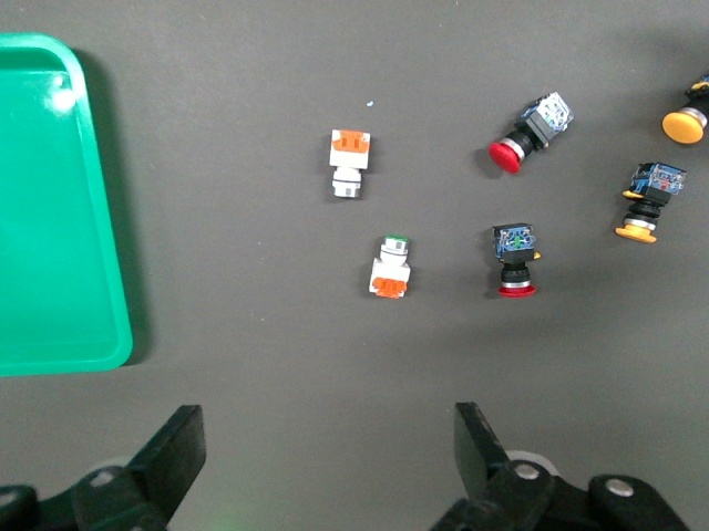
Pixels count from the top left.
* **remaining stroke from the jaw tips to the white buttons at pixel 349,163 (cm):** 26.4
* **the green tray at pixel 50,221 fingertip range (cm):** 43.6
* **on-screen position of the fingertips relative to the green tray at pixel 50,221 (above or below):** below
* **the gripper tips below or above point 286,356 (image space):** below
